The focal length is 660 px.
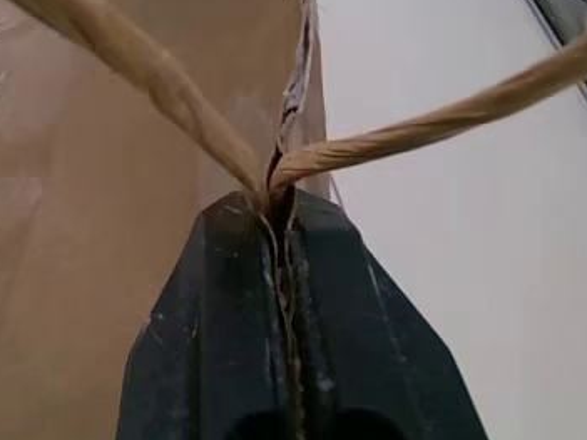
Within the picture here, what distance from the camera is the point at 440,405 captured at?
0.066m

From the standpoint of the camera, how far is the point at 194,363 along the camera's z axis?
0.066 m

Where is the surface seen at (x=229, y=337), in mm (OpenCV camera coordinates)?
(-7, 12, 68)

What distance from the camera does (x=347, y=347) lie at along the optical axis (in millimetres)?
67

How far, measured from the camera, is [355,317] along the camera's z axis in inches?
2.77

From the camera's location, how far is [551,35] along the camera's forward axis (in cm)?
44.3

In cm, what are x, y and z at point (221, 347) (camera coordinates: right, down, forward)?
(-0.7, 1.3, 6.7)

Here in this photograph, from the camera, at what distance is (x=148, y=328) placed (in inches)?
2.83

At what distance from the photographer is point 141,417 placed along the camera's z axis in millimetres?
63

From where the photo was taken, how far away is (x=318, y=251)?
0.077 m

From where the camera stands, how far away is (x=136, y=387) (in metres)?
0.066
